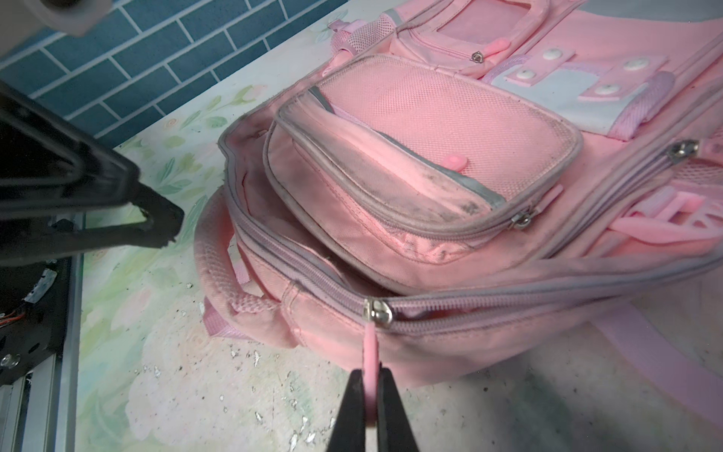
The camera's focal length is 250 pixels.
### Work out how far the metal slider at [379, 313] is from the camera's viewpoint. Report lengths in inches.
3.9 inches or so.

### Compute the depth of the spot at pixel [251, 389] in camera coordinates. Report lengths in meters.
0.189 meters.

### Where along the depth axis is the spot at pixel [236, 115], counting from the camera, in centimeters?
About 40.4 centimeters from the camera.

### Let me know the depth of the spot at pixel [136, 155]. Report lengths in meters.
0.416 meters, roughly.

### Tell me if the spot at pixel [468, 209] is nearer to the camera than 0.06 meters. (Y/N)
N

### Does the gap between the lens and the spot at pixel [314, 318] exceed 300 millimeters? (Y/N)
N

